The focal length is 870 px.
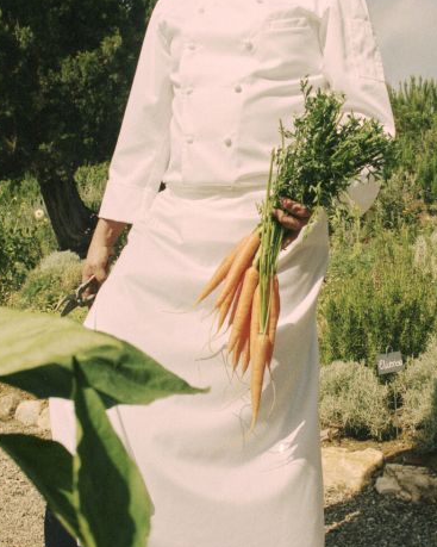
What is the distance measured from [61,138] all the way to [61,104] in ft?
1.99

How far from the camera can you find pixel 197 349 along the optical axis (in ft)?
7.77

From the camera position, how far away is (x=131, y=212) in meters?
2.73

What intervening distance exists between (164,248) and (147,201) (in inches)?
12.7

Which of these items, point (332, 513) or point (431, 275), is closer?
point (332, 513)

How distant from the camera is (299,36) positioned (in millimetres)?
2436

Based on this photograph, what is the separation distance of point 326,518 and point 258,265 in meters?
1.63

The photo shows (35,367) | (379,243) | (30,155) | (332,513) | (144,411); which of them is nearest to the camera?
(35,367)

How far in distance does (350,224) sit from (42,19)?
6644 mm

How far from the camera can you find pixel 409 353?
15.1 feet

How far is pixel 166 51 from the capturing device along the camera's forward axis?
2700mm

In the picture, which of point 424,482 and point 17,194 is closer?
point 424,482

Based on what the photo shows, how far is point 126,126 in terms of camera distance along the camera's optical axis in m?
2.78

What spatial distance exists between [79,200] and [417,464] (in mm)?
8253

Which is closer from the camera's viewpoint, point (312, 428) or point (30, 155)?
point (312, 428)

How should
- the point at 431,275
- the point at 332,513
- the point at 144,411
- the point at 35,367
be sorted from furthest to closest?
the point at 431,275
the point at 332,513
the point at 144,411
the point at 35,367

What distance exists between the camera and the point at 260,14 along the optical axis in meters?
2.44

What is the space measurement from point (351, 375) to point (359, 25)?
221cm

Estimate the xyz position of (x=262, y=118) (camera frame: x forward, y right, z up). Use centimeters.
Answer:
(240, 12, 43)

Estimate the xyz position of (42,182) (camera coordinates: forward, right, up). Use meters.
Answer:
(11.21, -2.30, 1.18)

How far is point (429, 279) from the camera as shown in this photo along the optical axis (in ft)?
16.4

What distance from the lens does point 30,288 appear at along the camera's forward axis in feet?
23.4

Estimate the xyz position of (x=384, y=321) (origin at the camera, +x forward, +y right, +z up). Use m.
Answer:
(4.58, 0.87, -0.25)
